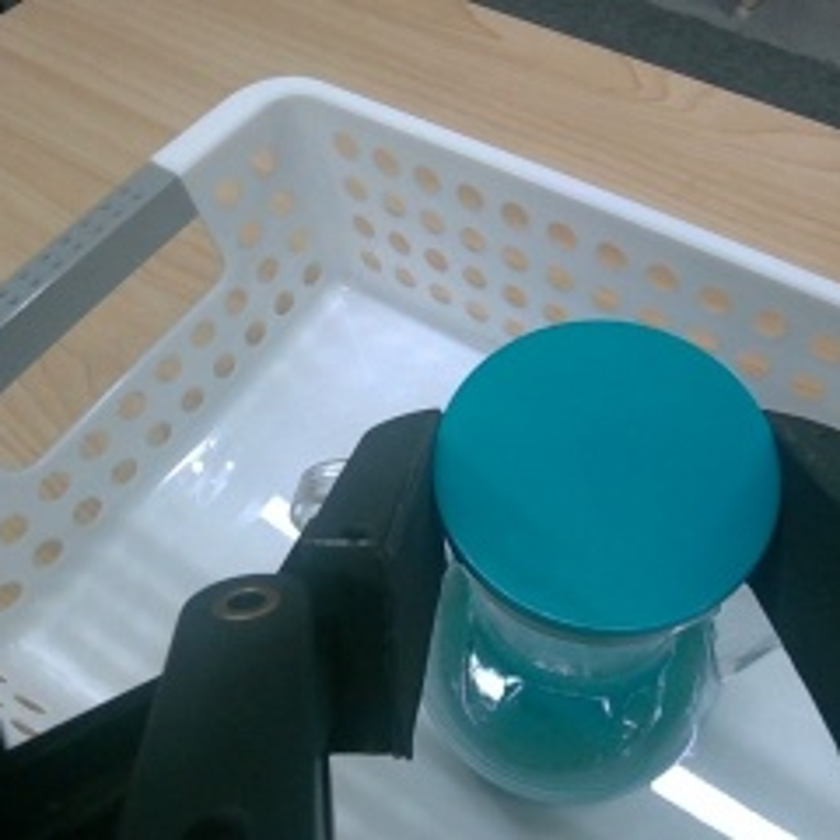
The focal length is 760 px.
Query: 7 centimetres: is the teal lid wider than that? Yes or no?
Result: no
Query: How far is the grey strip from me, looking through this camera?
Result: 17.0 centimetres
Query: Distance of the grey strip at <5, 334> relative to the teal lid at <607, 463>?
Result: 15.5 centimetres
